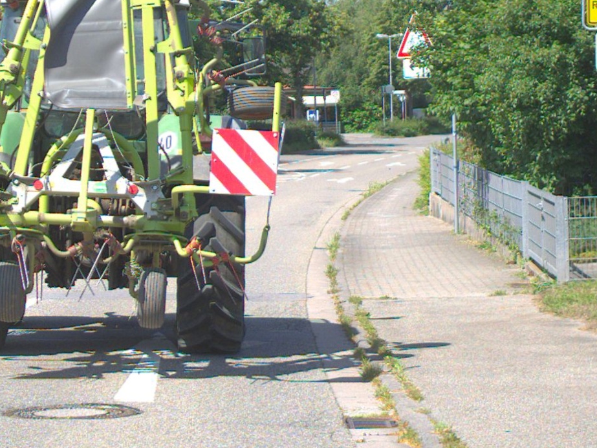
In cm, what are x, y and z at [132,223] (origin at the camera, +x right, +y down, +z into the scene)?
(-121, -1, 1605)

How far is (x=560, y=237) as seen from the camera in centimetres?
2410

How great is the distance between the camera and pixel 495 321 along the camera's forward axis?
1901cm

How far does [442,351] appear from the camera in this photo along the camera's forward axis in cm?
1669

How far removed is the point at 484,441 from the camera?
1168 cm

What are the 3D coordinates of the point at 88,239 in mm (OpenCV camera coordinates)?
(-1533, 111, 16120)

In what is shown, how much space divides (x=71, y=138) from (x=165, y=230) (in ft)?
6.97

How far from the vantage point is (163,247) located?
1433 centimetres

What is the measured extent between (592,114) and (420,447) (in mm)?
14257

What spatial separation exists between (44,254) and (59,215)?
107cm

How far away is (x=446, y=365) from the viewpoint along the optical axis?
51.2 ft

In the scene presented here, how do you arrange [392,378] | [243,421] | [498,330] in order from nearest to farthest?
[243,421]
[392,378]
[498,330]

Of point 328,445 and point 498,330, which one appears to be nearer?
point 328,445

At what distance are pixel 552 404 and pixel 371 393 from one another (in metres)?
1.57

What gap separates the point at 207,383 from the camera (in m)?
14.7

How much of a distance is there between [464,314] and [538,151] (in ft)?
24.8

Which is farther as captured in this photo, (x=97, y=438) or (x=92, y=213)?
(x=92, y=213)

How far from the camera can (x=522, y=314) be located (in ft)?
64.1

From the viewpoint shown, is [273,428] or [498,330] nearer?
[273,428]

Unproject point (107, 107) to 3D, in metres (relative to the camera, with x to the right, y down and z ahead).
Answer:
(-1.18, -0.71, 13.66)

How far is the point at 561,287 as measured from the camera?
21980 millimetres

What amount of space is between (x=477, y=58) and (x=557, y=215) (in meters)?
4.80

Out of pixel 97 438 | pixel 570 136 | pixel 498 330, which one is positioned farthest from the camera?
pixel 570 136
